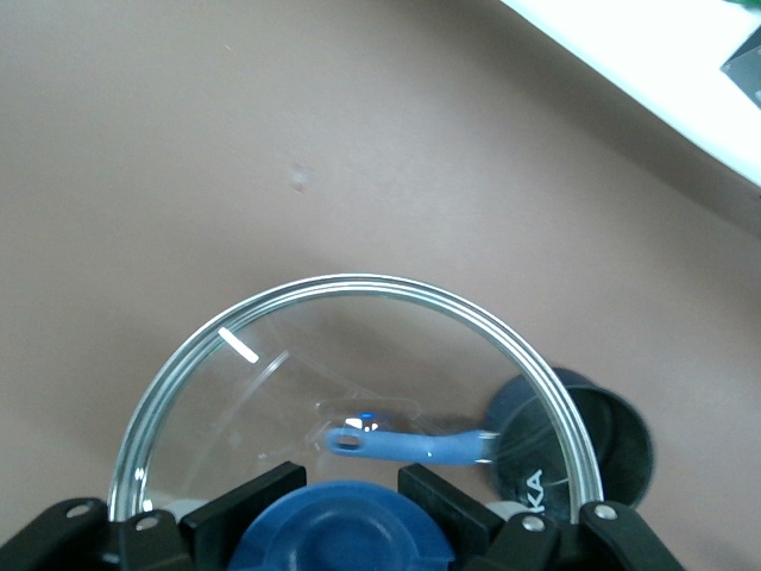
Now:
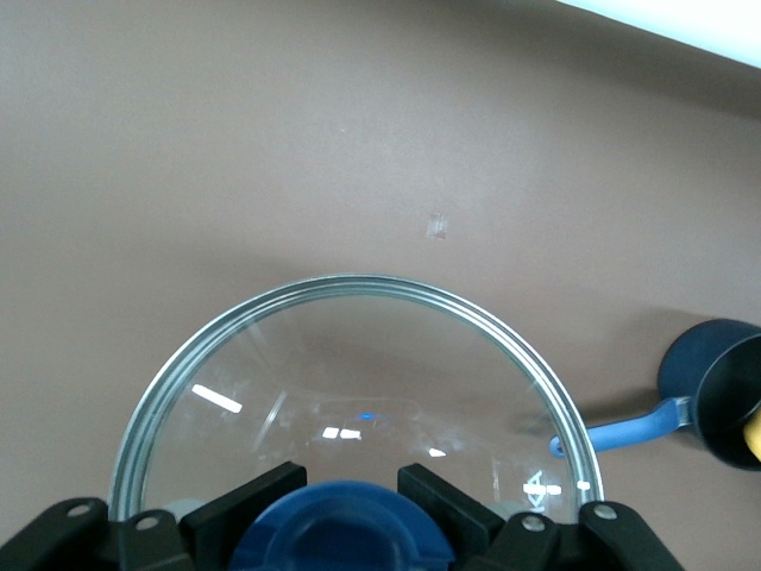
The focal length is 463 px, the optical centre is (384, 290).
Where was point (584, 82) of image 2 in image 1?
[486, 79]
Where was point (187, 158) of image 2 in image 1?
[57, 26]
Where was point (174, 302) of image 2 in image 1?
[1, 173]
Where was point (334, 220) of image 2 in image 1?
[193, 140]
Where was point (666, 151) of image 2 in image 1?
[552, 176]
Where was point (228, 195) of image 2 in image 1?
[91, 79]
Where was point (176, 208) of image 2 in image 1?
[32, 75]
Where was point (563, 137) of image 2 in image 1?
[450, 128]
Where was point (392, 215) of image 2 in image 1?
[254, 154]
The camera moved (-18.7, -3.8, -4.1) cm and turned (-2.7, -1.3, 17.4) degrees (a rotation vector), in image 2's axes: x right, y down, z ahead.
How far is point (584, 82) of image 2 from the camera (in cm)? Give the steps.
Match in image 1: (486, 79)
Lens distortion: small
Without the rotation = (486, 79) rotated by (2.7, 1.3, -17.4) degrees = (426, 28)
Shift in x = 426 - 584 = -158 px
Pixels from centre = 426 - 384 = 42 px
Depth = (focal length × move right - pixels from centre × move ahead) / shift = (463 × (-18.7) - 42 × (-4.1)) / (-158) = (-8658.1 - (-172.2)) / (-158) = -8485.9 / (-158) = 53.7 cm
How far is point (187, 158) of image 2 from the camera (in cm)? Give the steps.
Match in image 1: (57, 26)
Lens distortion: small
Without the rotation = (57, 26) rotated by (2.7, 1.3, -17.4) degrees = (-2, 112)
Shift in x = -2 - 187 = -189 px
Pixels from centre = -2 - 384 = -386 px
Depth = (focal length × move right - pixels from centre × move ahead) / shift = (463 × (-18.7) - (-386) × (-4.1)) / (-189) = (-8658.1 - 1582.6) / (-189) = -10240.7 / (-189) = 54.2 cm
